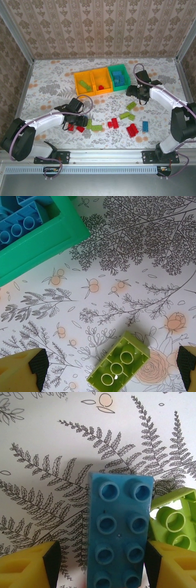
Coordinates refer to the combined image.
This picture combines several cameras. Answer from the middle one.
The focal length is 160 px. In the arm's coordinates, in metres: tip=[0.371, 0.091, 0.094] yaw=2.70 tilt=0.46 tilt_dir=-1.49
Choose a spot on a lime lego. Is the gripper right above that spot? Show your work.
Lime lego: at (117, 368)
Where the gripper would land: (129, 323)
Error right in the image ≈ -0.010 m
Error up in the image ≈ -0.042 m
Image right, in the arm's axes = (cos(yaw), sin(yaw)) = (cos(2.70), sin(2.70)) = (-0.904, 0.427)
Image up, in the arm's axes = (-sin(yaw), cos(yaw)) = (-0.427, -0.904)
Move = error right × image right + error up × image up = -0.010 × (-0.904, 0.427) + (-0.042) × (-0.427, -0.904) = (0.027, 0.034) m
Goal = tip + move = (0.371, 0.091) + (0.027, 0.034) = (0.398, 0.125) m
Distance to move = √(0.027² + 0.034²) = 0.043 m
Lined up (within 0.02 m)? 0.043 ≥ 0.02, so no
